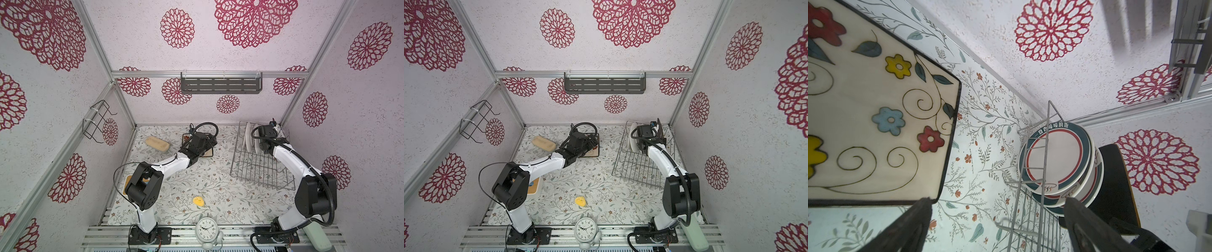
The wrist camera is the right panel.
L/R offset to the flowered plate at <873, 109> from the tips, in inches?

I'd say 6.3 inches left.

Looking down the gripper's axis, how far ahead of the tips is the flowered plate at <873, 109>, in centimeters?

Roughly 11.3 centimeters ahead of the tips.

